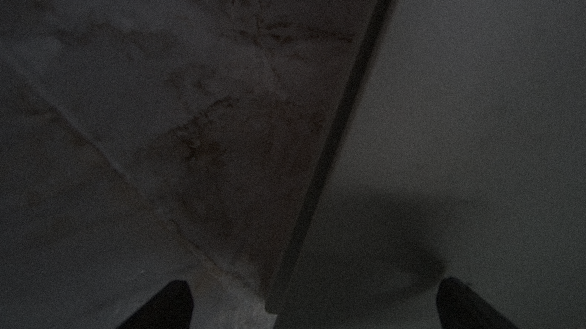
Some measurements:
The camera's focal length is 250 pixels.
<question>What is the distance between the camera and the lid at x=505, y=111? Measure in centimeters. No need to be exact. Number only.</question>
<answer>6</answer>
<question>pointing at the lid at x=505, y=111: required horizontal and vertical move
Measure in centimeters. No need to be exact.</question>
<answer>right: 5, then up: 7</answer>
